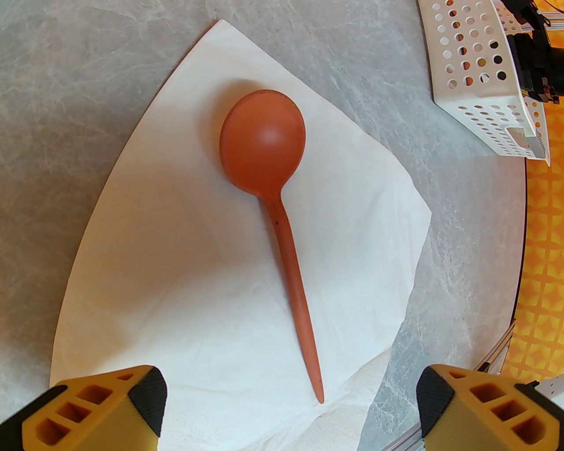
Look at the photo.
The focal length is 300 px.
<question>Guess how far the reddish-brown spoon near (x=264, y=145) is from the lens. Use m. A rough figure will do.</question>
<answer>Around 0.11 m</answer>
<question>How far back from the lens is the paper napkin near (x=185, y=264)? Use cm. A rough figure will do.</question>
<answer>Around 11 cm</answer>
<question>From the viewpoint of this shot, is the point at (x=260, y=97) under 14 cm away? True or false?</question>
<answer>True</answer>
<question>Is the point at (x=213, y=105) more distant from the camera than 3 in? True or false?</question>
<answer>True</answer>
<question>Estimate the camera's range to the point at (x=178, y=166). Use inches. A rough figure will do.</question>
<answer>Around 4 in</answer>
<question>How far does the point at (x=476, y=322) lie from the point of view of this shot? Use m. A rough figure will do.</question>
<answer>Around 0.31 m</answer>
